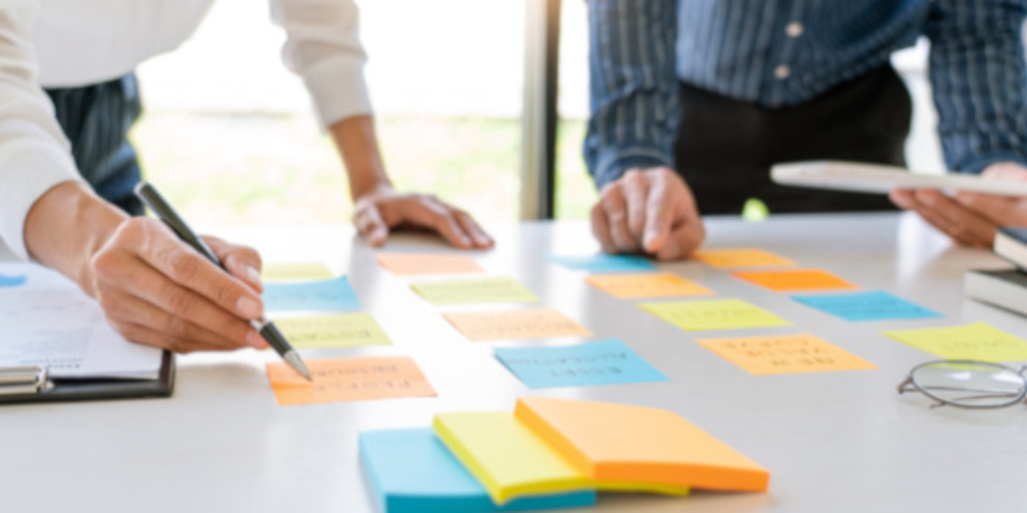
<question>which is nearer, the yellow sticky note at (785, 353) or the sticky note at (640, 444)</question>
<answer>the sticky note</answer>
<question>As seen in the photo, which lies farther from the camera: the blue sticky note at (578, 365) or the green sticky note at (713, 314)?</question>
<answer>the green sticky note</answer>
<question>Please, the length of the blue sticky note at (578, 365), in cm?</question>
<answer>7.5 cm</answer>
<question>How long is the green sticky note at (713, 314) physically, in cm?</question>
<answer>7.7 cm</answer>
